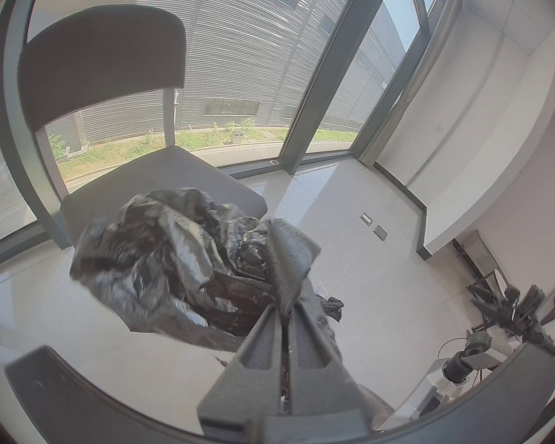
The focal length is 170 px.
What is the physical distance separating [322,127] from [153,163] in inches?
58.43

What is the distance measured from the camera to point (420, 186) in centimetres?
207.6

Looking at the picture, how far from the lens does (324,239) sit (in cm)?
105.9

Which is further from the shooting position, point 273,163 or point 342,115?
point 342,115

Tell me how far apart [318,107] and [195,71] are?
30.67 inches

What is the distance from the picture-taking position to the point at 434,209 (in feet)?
5.79

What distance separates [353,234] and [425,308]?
80.6 centimetres

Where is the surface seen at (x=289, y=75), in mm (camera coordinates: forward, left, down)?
(813, -71, -845)

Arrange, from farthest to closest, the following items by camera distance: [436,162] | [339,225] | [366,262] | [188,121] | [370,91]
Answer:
[436,162] > [370,91] > [339,225] > [366,262] > [188,121]

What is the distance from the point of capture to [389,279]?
3.395 ft

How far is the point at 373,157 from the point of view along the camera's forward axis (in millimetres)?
2190

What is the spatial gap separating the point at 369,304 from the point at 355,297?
0.11 meters

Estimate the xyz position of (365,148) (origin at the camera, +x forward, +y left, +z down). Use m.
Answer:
(2.191, -1.251, -1.036)

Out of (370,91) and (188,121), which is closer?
(188,121)

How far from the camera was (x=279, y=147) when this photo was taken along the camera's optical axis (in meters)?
1.29

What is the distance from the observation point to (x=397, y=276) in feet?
3.54

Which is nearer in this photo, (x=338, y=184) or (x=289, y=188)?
(x=289, y=188)

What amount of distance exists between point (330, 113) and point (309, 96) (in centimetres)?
44.2

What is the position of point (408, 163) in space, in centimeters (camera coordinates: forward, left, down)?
(206.3, -190.1, -82.5)

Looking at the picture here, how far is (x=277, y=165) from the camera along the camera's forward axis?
1297 mm

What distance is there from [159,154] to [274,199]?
2.576 feet

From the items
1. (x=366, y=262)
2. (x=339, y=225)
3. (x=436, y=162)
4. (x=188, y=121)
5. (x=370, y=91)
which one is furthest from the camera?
(x=436, y=162)

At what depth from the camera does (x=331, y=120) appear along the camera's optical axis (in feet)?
4.72
